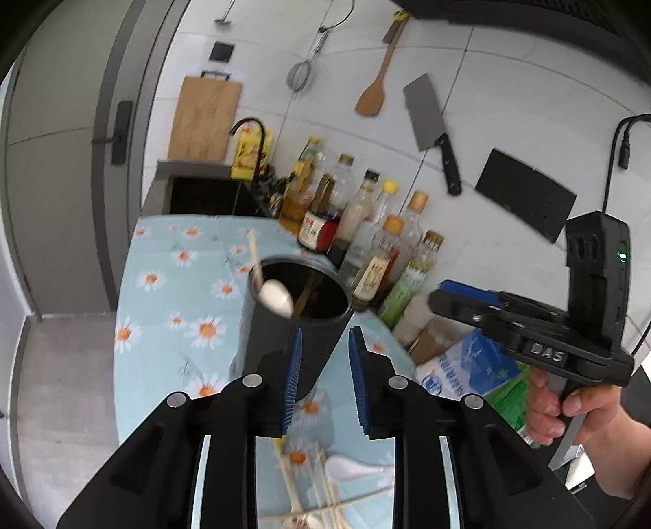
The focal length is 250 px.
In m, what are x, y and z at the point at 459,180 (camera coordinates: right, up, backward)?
(0.240, 0.167, -0.391)

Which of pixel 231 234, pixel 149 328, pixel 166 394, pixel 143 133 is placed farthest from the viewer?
pixel 143 133

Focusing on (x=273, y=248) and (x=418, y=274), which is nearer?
(x=418, y=274)

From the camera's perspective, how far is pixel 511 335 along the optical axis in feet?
0.362

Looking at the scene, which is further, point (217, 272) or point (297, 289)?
point (217, 272)

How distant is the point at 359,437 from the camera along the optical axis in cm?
27.6

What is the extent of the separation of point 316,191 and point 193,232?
0.315 meters

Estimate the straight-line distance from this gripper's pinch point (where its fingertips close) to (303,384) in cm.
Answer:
16.9

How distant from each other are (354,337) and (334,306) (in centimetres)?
16.6

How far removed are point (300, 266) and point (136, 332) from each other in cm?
26.5

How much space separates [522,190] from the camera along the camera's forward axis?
0.297m

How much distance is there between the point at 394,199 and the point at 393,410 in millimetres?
523

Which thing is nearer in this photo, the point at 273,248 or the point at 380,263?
the point at 380,263

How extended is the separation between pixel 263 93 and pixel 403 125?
0.729 metres

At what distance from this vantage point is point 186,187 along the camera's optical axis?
0.874 meters

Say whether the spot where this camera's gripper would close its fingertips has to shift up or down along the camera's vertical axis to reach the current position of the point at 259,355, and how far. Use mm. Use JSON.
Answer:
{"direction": "down", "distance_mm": 45}

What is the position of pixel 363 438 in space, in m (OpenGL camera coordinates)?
(0.048, -0.218, -0.277)

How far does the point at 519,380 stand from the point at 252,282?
0.399 m

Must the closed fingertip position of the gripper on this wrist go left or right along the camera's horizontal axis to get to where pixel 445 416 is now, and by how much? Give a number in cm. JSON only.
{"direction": "right", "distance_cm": 3.6}

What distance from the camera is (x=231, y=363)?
1.024 ft

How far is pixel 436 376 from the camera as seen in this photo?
0.356 metres

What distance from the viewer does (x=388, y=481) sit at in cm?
22.7

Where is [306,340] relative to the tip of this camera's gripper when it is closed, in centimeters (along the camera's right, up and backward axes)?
(-1.7, -2.4, -7.9)

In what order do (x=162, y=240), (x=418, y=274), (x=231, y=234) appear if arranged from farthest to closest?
(x=231, y=234) → (x=162, y=240) → (x=418, y=274)

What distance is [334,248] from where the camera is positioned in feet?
1.981

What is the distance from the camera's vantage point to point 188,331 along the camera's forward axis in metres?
0.326

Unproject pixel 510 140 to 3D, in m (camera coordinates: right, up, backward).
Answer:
(0.313, 0.225, -0.299)
